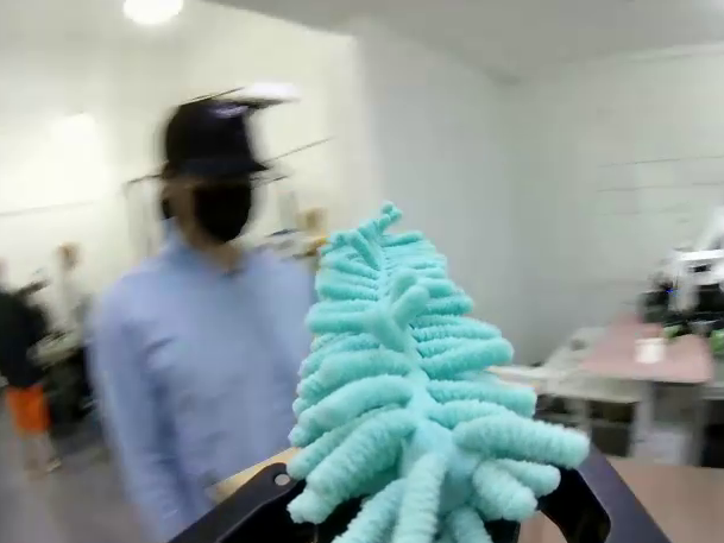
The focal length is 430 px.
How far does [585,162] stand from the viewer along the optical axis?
301.4 centimetres

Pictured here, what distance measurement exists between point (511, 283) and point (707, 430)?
1.872m

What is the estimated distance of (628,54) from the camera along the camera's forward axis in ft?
8.479

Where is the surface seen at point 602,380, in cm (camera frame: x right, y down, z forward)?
(115.3, 52.0, 180.5)

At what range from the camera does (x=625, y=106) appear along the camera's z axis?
106.61 inches

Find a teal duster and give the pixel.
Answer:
(416, 384)

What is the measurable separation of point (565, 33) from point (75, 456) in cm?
492.2

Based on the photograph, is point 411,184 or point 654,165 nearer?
point 411,184

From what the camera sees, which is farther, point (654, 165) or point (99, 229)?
point (99, 229)

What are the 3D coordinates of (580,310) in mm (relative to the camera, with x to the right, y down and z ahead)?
(1782, 312, 3199)

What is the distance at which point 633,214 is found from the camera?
2821mm

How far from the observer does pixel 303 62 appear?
3.670 m

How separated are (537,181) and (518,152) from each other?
0.287 meters

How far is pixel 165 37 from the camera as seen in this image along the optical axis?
16.688 feet

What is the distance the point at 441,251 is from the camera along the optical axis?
7.915ft

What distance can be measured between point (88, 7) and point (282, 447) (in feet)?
21.602

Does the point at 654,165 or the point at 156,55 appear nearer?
the point at 654,165

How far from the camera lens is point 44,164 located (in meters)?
4.433
